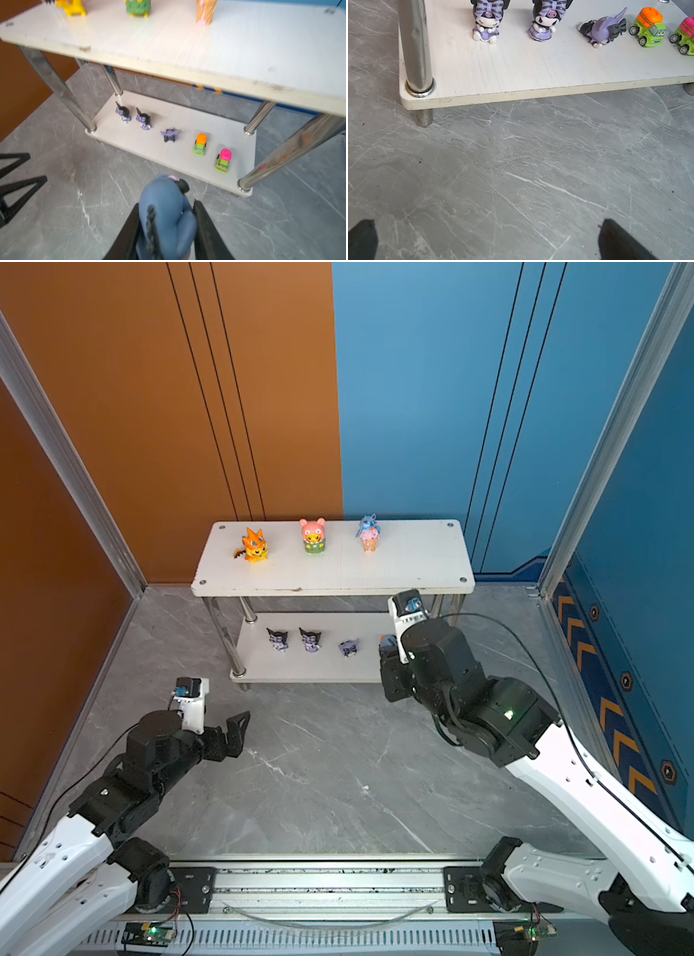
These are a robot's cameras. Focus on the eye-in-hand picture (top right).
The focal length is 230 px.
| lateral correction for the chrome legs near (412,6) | Left |
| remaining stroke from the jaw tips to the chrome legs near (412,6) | 11cm |
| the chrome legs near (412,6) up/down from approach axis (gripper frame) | 7cm up |
